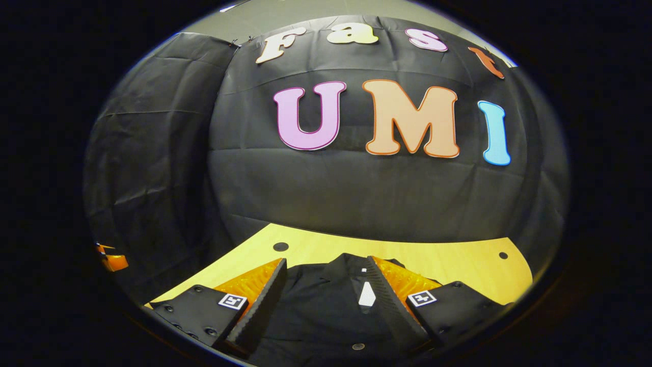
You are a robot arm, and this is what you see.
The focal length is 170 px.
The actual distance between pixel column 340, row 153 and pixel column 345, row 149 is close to 2.8 centimetres.
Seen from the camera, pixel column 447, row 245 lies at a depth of 50.3 centimetres.
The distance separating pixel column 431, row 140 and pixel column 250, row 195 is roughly 83.6 centimetres.
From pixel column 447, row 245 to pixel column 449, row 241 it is 6.9 centimetres.
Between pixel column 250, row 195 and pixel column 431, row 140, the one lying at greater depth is pixel column 250, row 195.
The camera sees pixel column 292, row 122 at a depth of 59.8 centimetres.
